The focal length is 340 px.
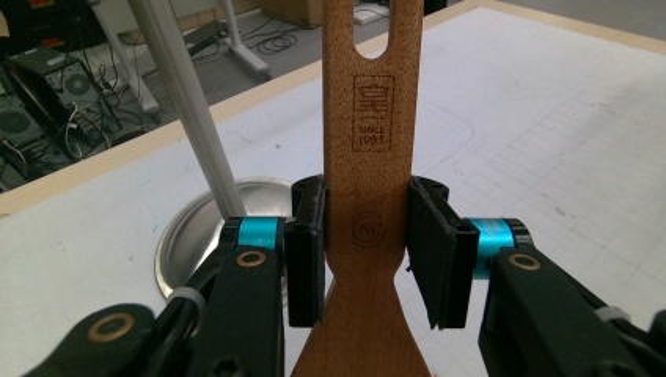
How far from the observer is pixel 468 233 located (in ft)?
0.224

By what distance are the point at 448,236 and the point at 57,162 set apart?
1616 mm

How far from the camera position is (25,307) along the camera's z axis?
0.873 ft

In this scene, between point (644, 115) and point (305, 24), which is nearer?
point (644, 115)

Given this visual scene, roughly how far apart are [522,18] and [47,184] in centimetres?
74.5

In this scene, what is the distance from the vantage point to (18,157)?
47.02 inches

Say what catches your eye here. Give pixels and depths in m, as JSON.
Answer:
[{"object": "pole", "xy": [184, 110], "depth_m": 0.197}, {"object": "wooden spatula", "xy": [368, 157], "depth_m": 0.096}]

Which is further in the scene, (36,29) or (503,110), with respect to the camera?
(36,29)

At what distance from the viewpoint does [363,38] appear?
80.98 inches

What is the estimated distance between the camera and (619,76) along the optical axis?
446 mm

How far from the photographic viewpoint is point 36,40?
2.017 m

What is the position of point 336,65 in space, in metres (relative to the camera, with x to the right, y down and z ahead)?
(0.001, -0.033, 0.091)

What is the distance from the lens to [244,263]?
0.223 ft

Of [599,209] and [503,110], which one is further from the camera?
[503,110]

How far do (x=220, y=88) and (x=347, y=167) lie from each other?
180.9 cm

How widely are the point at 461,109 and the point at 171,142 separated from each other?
34.8 cm

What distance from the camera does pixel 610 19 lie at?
82.51 inches

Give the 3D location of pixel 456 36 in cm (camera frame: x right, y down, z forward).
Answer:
(20.1, -24.9, 55.6)
